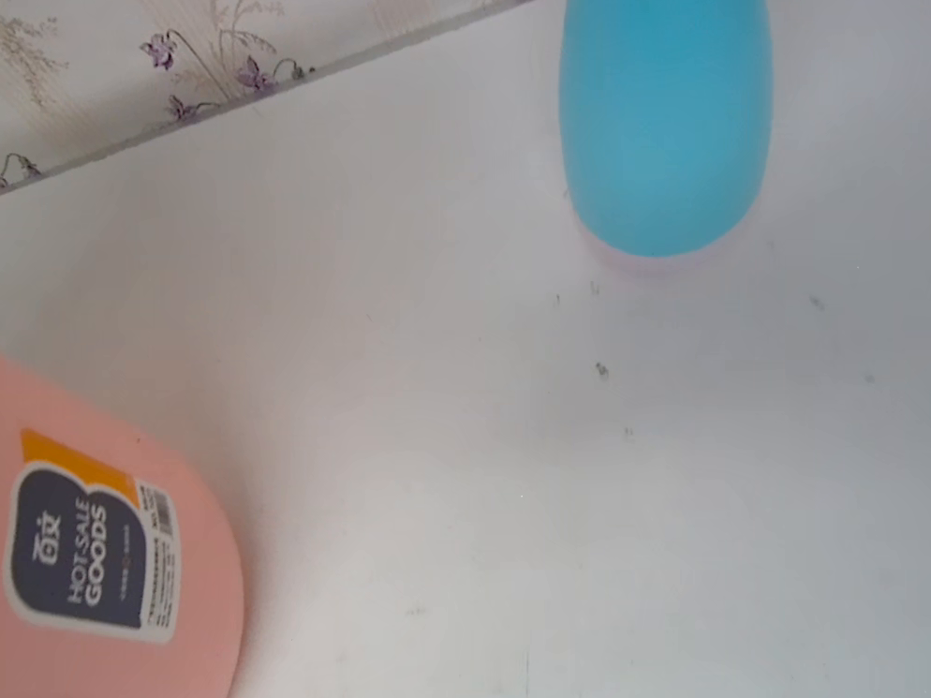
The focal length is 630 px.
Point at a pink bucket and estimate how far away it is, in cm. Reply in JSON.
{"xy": [32, 678], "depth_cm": 16.4}
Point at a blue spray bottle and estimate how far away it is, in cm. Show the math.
Pixel: (669, 37)
Edges: (561, 68), (771, 68)
Size in the image = 771 - 561 = 210 px
True size: about 7.2 cm
Depth = focal length * true size / size in the image = 630 * 7.2 / 210 = 21.6 cm
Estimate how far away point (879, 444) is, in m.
0.242
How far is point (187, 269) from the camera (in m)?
0.355
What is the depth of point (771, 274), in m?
0.272
